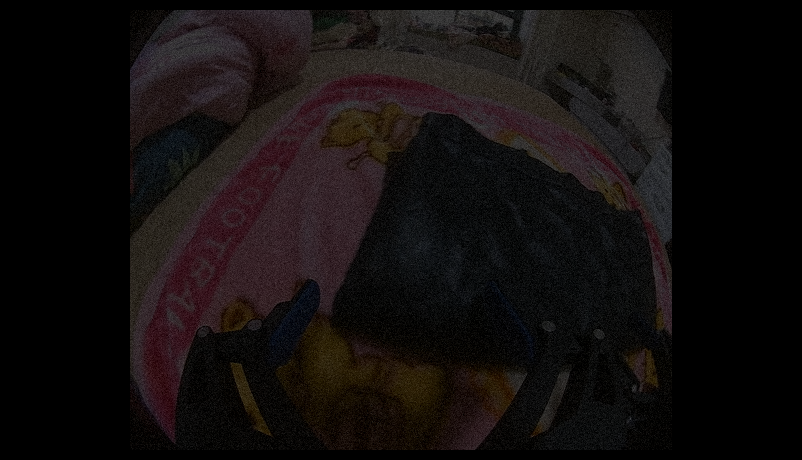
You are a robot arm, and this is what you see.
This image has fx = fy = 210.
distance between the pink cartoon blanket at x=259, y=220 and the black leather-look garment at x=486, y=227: 23cm
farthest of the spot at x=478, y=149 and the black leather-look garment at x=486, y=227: The spot at x=478, y=149
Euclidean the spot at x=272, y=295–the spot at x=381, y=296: 10cm
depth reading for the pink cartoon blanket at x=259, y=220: 19cm
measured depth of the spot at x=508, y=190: 19cm
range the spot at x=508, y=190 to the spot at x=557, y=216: 7cm
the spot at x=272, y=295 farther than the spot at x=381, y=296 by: 2cm
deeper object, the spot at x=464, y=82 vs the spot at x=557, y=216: The spot at x=464, y=82
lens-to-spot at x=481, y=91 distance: 61cm
